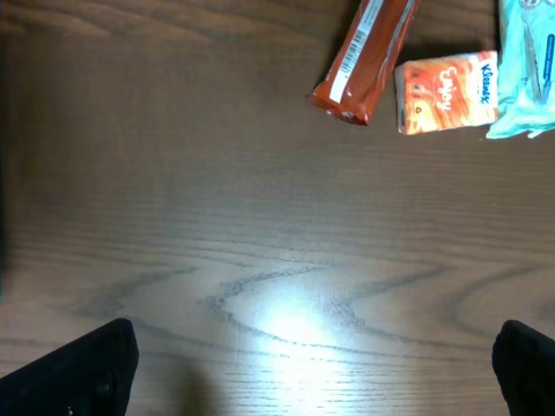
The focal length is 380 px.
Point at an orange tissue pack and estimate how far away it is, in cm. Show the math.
Position in the image: (445, 86)
Edges: (397, 99), (496, 86)
Size in pixels = √((496 - 397)² + (99 - 86)²) = 100 px
Actual size ≈ 7.5 cm
Distance = focal length × actual size / size in pixels = 380 × 7.5 / 100 = 28.5 cm
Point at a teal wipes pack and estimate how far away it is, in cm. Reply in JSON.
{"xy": [546, 24], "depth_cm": 26.3}
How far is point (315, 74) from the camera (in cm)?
29.9
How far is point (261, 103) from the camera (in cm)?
30.0
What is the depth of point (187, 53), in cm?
28.9
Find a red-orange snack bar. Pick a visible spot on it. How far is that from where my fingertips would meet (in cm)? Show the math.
Where the fingertips would meet: pixel (310, 341), depth ≈ 9.5 cm
Red-orange snack bar: pixel (348, 91), depth ≈ 28.3 cm
Forward = object depth - fingertip depth = 28.3 - 9.5 = 18.8 cm
Right of the fingertips ≈ 2.7 cm
Down from the fingertips ≈ -12.2 cm
Total distance = √(forward² + right² + down²) = √(18.8² + 2.7² + (-12.2)²) = 22.6 cm
